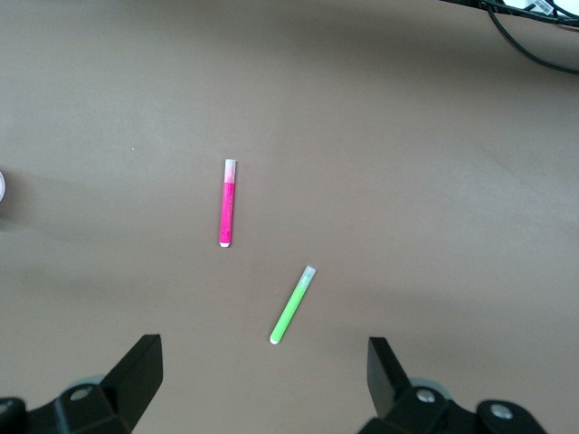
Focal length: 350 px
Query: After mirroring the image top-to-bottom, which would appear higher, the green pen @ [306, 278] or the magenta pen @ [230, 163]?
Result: The green pen
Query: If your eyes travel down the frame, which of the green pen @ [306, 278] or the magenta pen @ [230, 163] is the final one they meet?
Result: The green pen
